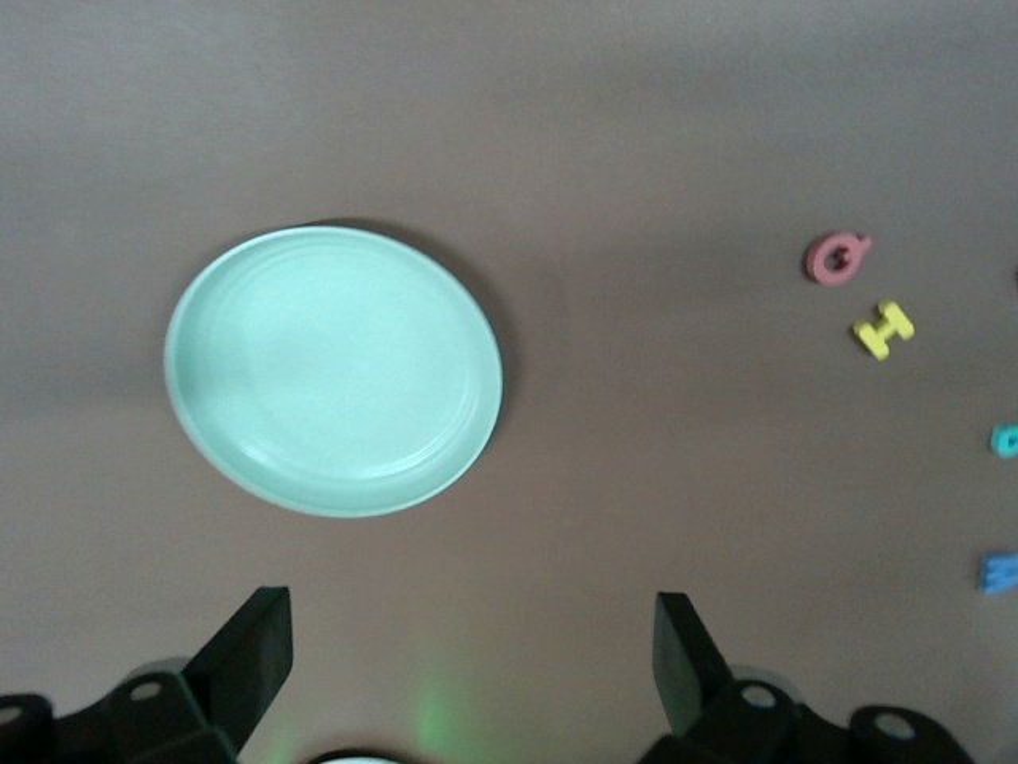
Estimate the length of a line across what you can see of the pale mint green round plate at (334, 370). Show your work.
Real size ≈ 19.8 cm
Edge pixels: (166, 371), (500, 371)
Apparent size = 500 - 166 = 334 px
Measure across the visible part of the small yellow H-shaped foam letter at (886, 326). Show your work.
Real size ≈ 3.1 cm
Edge pixels: (865, 344), (902, 314)
Apparent size = √((902 - 865)² + (344 - 314)²) = 48 px
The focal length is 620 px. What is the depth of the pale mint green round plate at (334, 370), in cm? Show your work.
Depth = focal length · real size / apparent size = 620 · 19.8 / 334 = 36.8 cm
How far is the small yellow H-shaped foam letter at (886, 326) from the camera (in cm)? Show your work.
Depth = focal length · real size / apparent size = 620 · 3.1 / 48 = 40.0 cm
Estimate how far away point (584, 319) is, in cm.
40.0
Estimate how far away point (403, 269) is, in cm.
36.6
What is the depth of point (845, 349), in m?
0.43
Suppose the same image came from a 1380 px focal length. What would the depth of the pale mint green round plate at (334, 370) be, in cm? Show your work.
Depth = focal length · real size / apparent size = 1380 · 19.8 / 334 = 81.8 cm
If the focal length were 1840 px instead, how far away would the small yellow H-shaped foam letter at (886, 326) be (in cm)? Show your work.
Depth = focal length · real size / apparent size = 1840 · 3.1 / 48 = 118.8 cm
